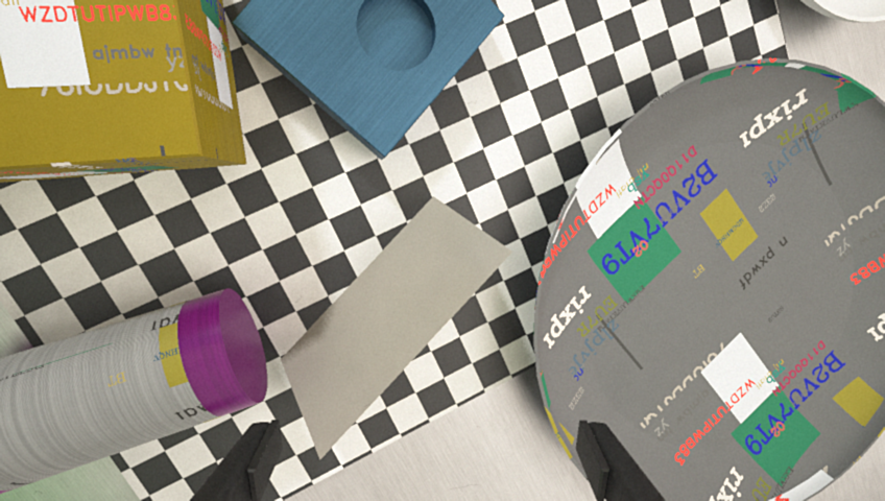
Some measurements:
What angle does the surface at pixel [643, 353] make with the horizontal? 0 deg.
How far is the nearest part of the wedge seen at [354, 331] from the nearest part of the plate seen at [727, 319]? 0.029 meters.
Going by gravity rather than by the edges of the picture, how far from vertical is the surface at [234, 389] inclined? 68 deg.
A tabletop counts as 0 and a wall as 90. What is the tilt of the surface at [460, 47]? 0 deg.
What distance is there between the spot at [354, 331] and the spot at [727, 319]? 0.211 meters.
